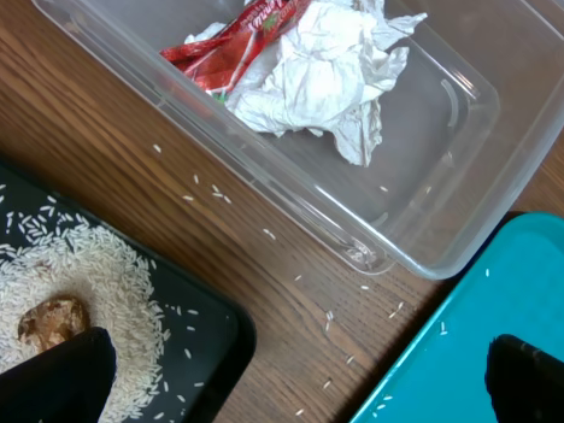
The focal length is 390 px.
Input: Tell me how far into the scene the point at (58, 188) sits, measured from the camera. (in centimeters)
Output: 27.0 centimeters
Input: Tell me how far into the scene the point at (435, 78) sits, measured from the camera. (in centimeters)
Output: 30.6 centimeters
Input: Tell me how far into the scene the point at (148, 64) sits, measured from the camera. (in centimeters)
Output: 19.6 centimeters
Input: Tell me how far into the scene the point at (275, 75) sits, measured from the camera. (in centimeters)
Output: 25.7 centimeters
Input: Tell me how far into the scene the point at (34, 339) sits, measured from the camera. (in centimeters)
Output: 24.6 centimeters
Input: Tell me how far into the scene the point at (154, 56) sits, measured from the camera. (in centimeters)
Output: 18.8 centimeters
